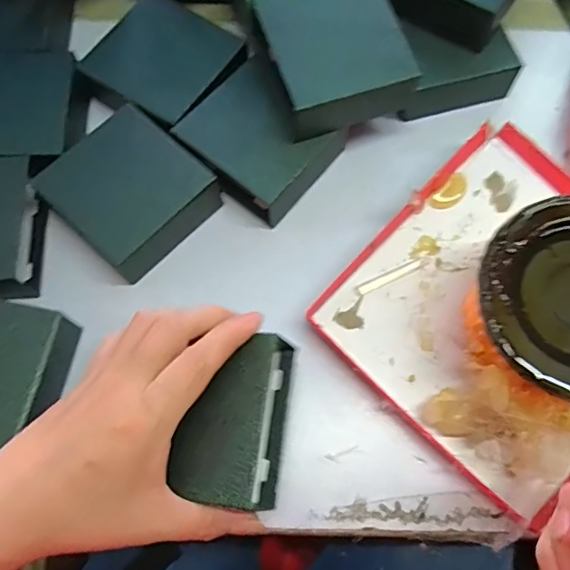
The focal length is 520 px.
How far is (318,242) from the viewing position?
0.38 m

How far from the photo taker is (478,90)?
1.320 feet

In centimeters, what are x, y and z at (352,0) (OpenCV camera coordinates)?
(4.6, -19.4, 36.1)

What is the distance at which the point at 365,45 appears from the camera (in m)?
0.35

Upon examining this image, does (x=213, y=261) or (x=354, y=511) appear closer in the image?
(x=354, y=511)

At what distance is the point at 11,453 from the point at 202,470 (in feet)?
0.30

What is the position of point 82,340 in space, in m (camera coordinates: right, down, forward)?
(-0.138, 0.038, 0.360)

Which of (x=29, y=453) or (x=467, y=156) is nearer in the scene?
(x=29, y=453)

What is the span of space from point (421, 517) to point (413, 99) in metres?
0.29

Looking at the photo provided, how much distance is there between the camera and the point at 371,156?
41.0cm

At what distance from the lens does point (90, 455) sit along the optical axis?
0.809 feet

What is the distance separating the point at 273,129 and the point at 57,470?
0.27 m

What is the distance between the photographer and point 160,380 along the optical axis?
26.4 centimetres

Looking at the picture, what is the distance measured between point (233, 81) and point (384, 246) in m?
0.16

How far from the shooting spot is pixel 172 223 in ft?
1.18

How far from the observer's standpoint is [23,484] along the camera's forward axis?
0.793ft

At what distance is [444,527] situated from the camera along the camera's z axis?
31.3cm

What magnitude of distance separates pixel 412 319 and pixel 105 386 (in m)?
0.20

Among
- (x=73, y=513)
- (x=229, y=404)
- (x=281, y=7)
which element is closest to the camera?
(x=73, y=513)

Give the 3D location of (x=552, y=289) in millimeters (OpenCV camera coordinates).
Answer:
(150, 2, 286)

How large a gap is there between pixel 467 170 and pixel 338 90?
0.11m

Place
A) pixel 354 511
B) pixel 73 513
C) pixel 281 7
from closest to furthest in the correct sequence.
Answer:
pixel 73 513 < pixel 354 511 < pixel 281 7
